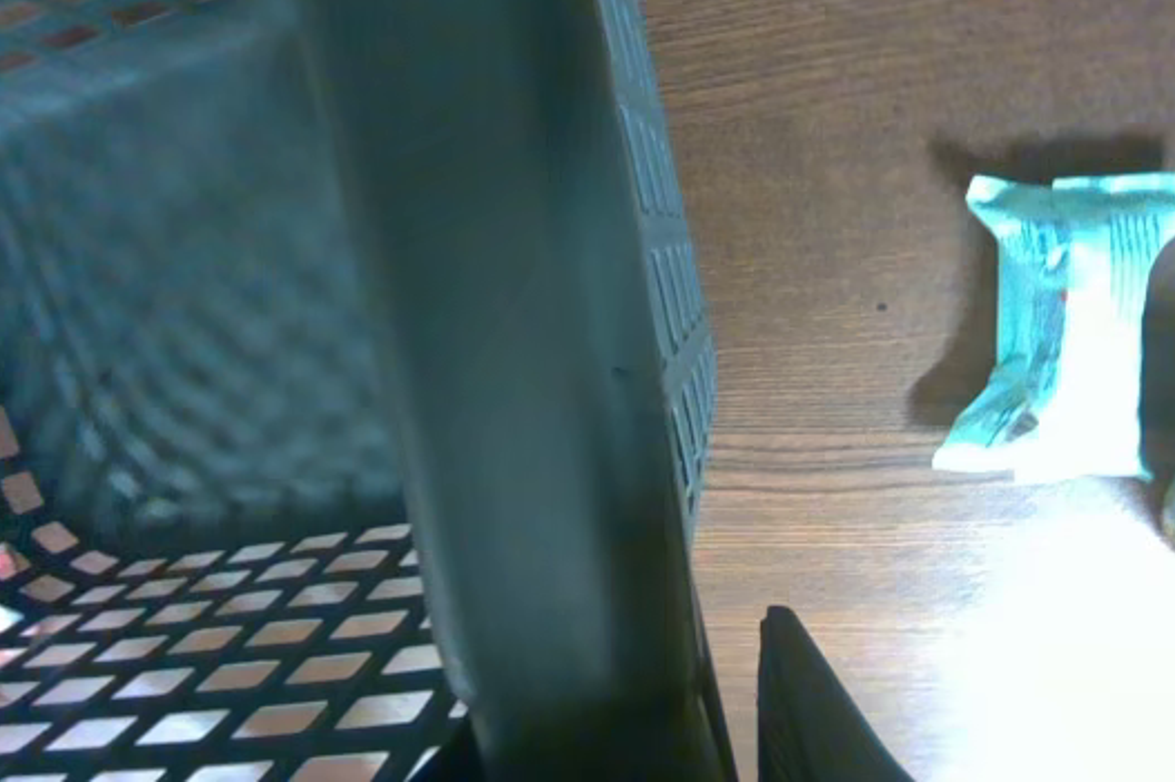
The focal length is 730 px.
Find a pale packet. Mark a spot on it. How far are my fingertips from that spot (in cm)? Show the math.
Where the fingertips would meet: pixel (674, 644), depth ≈ 9.5 cm
Pale packet: pixel (1051, 428), depth ≈ 26.6 cm
Ahead = object depth − fingertip depth = 26.6 − 9.5 = 17.1 cm
Right of the fingertips ≈ 13.9 cm
Down from the fingertips ≈ -1.6 cm
Total distance = √(ahead² + right² + down²) = √(17.1² + 13.9² + (-1.6)²) = 22.1 cm
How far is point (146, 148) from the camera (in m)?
0.345
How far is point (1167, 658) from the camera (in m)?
0.319
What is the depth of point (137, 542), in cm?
38.9
